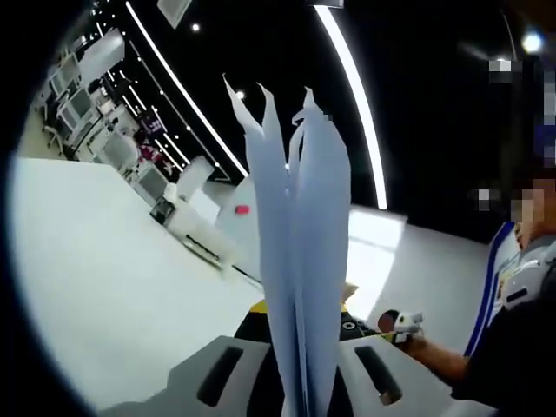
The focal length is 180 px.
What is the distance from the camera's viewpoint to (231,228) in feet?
4.160

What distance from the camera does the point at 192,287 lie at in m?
0.312

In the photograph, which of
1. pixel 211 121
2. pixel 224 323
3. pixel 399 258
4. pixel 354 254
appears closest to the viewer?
pixel 224 323

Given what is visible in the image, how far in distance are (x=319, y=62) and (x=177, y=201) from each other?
2244 mm

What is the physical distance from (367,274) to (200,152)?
5.580 meters

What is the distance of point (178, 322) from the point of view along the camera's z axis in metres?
0.158

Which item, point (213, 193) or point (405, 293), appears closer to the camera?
point (405, 293)

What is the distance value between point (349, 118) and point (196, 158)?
4.590 meters

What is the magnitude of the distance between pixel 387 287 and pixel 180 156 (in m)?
6.259

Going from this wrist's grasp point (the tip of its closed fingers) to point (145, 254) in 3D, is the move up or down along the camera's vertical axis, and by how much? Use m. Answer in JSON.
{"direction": "down", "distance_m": 0.036}

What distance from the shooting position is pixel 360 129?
2.338 meters

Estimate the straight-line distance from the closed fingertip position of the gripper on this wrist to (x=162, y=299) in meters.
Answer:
0.197

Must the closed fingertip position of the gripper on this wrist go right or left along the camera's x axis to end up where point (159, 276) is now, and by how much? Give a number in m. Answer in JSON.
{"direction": "left", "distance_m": 0.226}

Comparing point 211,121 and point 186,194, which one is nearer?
point 211,121

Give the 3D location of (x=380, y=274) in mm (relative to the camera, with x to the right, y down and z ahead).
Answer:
(1279, 947, 2357)

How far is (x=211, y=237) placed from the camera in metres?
0.803

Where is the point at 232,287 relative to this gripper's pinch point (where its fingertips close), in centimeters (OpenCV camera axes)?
(-22.9, 24.2, 49.7)

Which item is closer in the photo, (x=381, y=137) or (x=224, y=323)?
(x=224, y=323)

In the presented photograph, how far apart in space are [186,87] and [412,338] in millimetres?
4881

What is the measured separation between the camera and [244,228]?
136.7 centimetres

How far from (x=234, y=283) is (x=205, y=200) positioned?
575mm

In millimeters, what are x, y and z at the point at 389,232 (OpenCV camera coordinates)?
(1590, 379, 2734)

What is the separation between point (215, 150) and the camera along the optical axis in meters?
4.898

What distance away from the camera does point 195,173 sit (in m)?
4.805

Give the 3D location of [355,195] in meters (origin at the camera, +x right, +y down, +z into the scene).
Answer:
(1.221, -0.285, 3.468)

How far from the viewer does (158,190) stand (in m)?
1.748

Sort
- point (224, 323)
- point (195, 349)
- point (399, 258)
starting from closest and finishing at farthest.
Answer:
1. point (195, 349)
2. point (224, 323)
3. point (399, 258)
